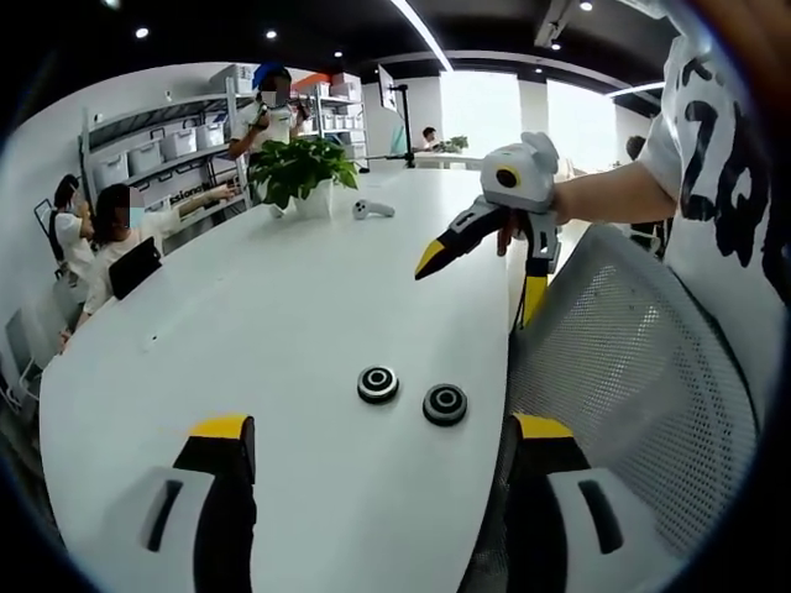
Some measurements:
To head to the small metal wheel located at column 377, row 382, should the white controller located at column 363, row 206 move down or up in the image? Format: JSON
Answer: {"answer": "down"}
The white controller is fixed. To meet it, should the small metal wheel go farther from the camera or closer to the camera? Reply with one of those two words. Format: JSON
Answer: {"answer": "farther"}
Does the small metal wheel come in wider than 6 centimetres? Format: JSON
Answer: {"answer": false}
